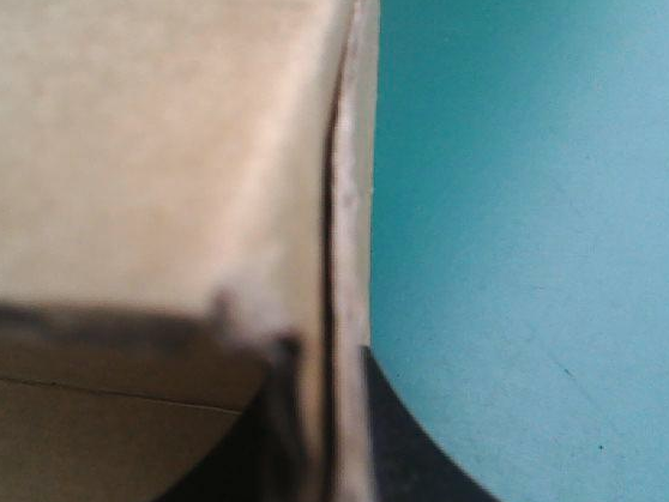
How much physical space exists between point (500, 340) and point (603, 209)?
0.270 ft

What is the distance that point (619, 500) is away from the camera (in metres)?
0.20

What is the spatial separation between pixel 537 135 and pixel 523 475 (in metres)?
0.16

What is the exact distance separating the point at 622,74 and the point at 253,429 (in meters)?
0.26

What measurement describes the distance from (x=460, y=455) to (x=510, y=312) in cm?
7.3

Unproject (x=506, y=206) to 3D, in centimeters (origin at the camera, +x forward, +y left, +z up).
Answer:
(28.2, -8.1, 2.1)

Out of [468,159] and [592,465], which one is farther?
[468,159]

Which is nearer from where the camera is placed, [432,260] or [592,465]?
[592,465]

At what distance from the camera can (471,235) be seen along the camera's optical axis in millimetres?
277

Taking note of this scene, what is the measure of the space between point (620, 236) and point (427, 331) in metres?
0.10

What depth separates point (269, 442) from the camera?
0.279ft

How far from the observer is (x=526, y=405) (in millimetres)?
238

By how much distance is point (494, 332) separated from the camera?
0.838 ft

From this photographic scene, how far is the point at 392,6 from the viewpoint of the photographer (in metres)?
0.31

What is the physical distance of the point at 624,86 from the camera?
270mm

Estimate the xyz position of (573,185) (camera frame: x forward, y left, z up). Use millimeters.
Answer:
(282, -112, 31)

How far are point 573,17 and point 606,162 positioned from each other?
7.3cm

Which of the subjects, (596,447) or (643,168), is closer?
(596,447)

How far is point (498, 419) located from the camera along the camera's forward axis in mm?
234

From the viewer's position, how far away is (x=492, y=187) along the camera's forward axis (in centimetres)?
28.3

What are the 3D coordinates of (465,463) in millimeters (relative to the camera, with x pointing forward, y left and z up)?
(209, -45, -73)
